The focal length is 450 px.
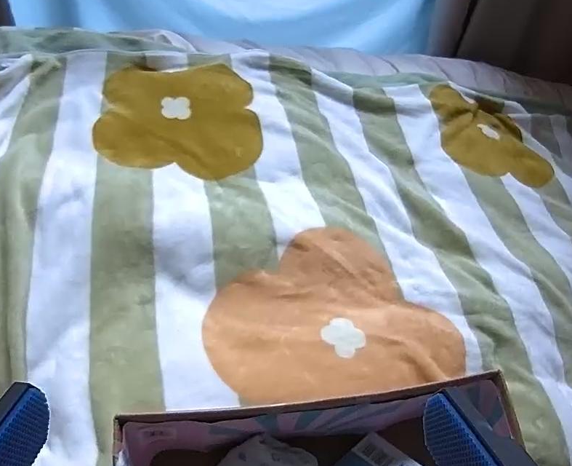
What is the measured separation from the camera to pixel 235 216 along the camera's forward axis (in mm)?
286

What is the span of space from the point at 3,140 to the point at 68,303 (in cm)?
17.3

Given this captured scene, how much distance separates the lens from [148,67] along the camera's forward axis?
1.317 ft

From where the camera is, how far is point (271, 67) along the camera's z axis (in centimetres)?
42.0

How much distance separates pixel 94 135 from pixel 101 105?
34 millimetres

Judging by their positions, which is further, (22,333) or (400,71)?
(400,71)

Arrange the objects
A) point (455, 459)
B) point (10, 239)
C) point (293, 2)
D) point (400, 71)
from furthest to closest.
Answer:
point (293, 2) → point (400, 71) → point (10, 239) → point (455, 459)

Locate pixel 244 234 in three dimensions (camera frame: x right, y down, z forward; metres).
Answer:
(-0.026, 0.001, 0.278)

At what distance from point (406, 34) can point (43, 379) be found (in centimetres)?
75.2

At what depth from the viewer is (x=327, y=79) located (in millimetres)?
411

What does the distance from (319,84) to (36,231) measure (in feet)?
0.92

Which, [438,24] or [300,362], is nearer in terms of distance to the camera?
[300,362]

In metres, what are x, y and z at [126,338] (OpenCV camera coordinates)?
(-0.081, 0.054, 0.215)

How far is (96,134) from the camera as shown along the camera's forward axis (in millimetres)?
318

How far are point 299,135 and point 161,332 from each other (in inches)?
7.83

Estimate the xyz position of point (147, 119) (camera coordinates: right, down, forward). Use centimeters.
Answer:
(-10.8, -9.2, 33.7)

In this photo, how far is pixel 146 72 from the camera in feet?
1.28

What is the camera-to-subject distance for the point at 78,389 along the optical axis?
0.624 feet

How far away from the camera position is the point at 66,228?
262mm

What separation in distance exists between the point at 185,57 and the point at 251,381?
0.33 metres

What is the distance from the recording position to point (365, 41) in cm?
70.9

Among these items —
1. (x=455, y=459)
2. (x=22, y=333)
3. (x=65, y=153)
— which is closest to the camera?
(x=455, y=459)
